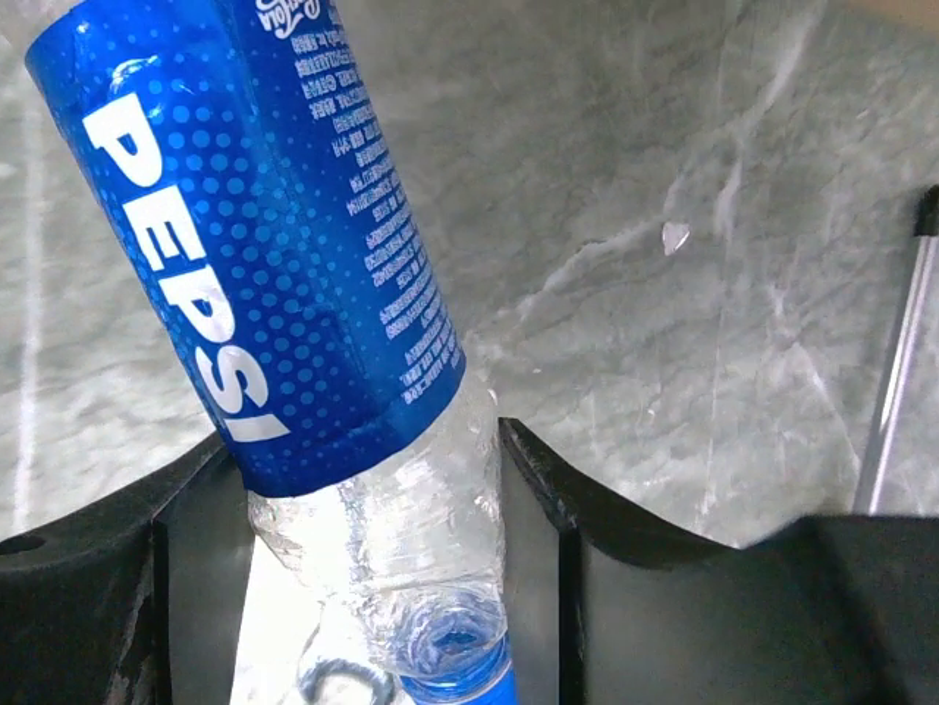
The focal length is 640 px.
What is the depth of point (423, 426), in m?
0.114
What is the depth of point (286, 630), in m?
0.221
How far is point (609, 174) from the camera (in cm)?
18.9
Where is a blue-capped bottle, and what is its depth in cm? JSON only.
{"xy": [203, 91], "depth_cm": 8.9}
